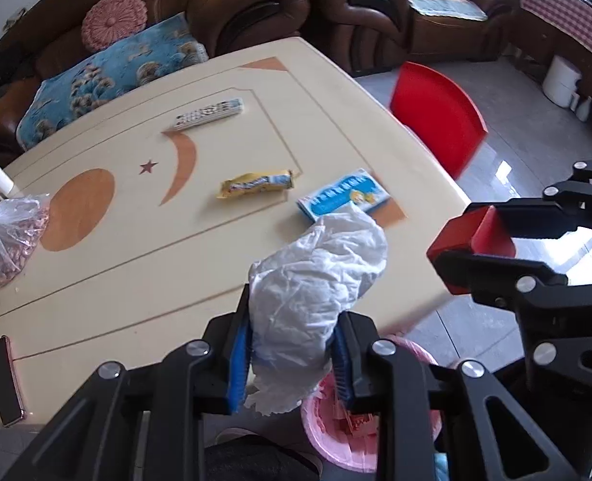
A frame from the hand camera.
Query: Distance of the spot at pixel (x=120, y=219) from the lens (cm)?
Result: Roughly 42.3 centimeters.
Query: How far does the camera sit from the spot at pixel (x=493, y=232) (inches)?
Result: Around 4.4 inches.
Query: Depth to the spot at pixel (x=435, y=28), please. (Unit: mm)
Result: The spot at pixel (x=435, y=28) sits about 1094 millimeters away.
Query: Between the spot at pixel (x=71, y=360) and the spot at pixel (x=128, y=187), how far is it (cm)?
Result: Approximately 30.8 centimeters.
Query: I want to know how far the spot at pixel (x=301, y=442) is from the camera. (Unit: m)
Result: Depth: 0.618 meters.
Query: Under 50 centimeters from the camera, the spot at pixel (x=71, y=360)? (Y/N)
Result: Y
